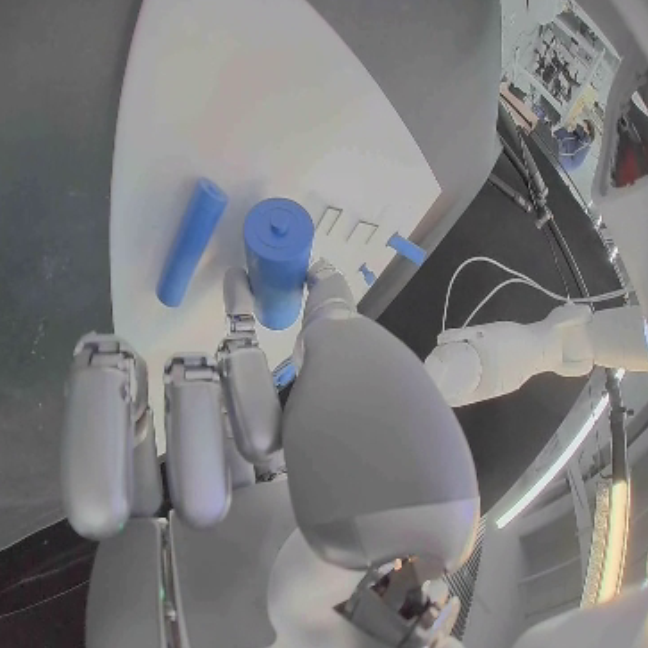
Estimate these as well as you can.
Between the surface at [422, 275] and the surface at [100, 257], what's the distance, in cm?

83.7 centimetres

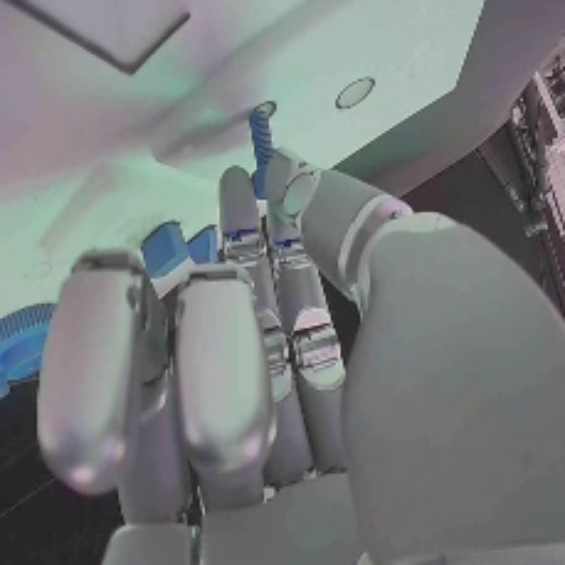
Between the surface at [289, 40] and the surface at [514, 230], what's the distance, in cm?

69.2 centimetres

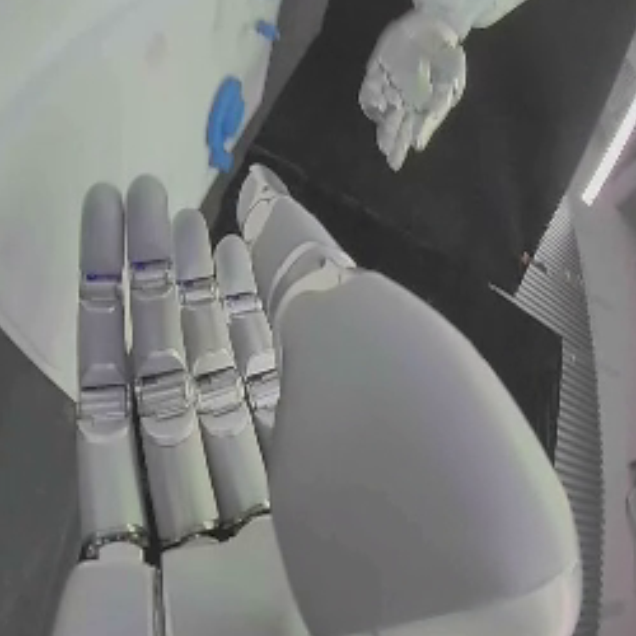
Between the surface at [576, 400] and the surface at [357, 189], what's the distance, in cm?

134.1 centimetres

